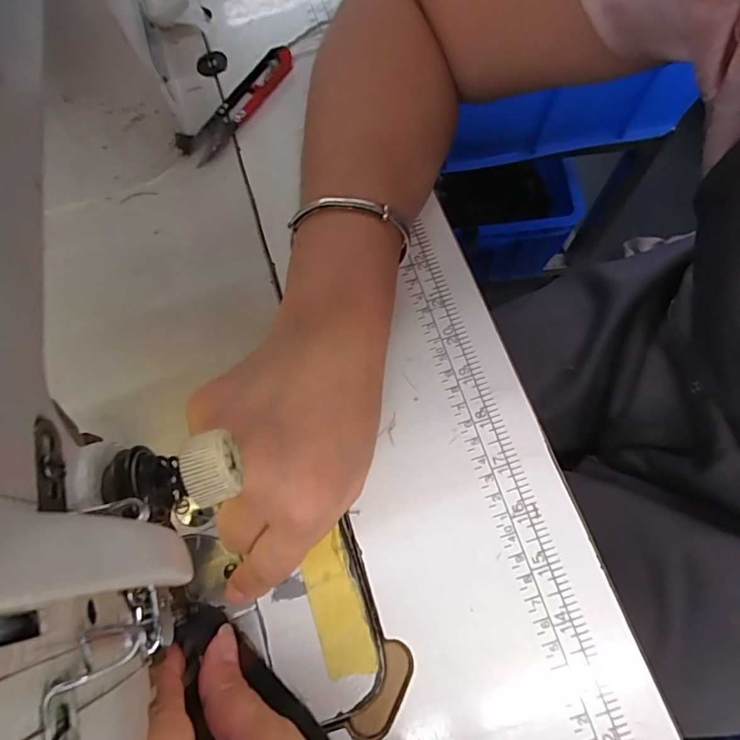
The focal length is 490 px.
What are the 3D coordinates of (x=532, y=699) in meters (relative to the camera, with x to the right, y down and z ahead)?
(0.074, 0.150, 0.223)

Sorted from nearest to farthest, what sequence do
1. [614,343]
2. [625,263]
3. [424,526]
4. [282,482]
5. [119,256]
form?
[282,482] < [424,526] < [119,256] < [614,343] < [625,263]

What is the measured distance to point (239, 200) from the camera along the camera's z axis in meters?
0.320

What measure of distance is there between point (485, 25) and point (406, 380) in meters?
0.196

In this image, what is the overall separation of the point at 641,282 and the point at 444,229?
0.711 ft

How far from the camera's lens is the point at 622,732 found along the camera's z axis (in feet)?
0.710

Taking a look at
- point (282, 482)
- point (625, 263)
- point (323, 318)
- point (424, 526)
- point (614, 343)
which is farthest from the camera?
point (625, 263)

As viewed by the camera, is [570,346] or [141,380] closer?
[141,380]

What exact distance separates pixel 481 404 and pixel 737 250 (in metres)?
0.140

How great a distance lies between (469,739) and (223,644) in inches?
4.68

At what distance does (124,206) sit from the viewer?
1.048ft

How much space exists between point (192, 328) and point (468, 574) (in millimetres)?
206

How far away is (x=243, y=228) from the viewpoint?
31.5 cm

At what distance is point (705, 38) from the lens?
0.200 metres

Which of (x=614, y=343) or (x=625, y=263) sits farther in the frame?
(x=625, y=263)

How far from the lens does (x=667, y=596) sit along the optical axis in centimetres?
29.3

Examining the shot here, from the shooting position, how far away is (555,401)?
16.24 inches

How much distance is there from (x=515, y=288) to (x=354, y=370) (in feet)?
2.832

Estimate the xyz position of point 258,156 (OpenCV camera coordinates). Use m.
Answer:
(-0.074, -0.143, 0.328)

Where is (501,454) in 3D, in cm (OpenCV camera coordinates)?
(6.9, 4.5, 25.7)

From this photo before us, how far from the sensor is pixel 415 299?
0.289 m

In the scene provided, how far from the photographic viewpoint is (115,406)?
10.98 inches
